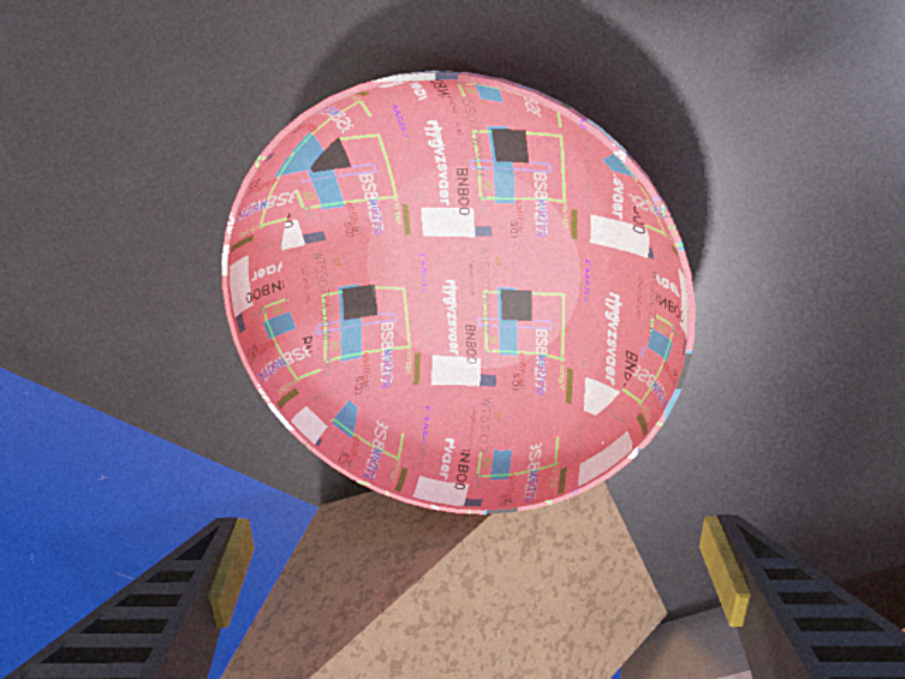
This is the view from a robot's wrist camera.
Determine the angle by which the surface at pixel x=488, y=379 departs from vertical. 61 degrees.
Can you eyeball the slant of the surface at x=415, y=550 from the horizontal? 90 degrees.
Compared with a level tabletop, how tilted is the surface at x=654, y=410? 81 degrees.
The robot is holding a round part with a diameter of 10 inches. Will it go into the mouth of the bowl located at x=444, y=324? No.
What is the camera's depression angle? 60 degrees.
